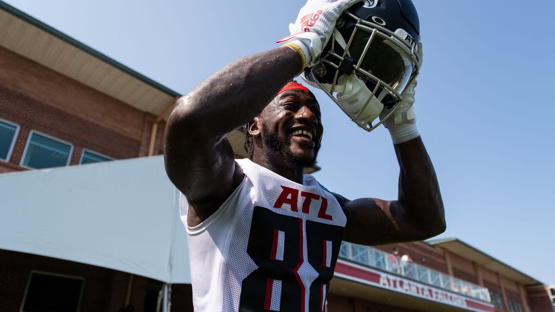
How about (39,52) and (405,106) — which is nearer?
(405,106)

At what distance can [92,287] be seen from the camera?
36.3ft

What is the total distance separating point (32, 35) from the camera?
1138 centimetres

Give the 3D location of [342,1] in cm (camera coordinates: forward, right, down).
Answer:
(176, 28, -66)

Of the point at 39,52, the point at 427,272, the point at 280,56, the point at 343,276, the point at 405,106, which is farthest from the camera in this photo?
the point at 427,272

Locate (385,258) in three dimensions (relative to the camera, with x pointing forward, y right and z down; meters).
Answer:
(16.33, 4.27, 4.03)

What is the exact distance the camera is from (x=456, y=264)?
28844 mm

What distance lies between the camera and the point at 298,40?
158 centimetres

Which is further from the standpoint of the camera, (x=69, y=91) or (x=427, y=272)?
(x=427, y=272)

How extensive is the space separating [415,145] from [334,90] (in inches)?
25.2

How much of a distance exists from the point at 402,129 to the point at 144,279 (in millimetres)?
11563

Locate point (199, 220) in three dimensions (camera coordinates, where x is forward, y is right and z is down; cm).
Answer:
(165, -31, 26)

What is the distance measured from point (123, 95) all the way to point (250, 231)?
13237 millimetres

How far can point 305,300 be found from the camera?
1605mm

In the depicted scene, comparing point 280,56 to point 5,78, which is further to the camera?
point 5,78

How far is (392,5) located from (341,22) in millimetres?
295

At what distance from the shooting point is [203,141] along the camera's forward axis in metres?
1.30

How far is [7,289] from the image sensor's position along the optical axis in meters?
9.53

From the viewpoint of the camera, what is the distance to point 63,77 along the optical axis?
499 inches

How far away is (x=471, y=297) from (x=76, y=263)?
19634 millimetres

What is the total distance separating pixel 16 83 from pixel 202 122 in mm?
12525

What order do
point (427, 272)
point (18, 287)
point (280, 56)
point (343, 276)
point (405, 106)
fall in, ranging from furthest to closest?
point (427, 272), point (343, 276), point (18, 287), point (405, 106), point (280, 56)

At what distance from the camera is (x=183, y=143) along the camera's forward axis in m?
1.30
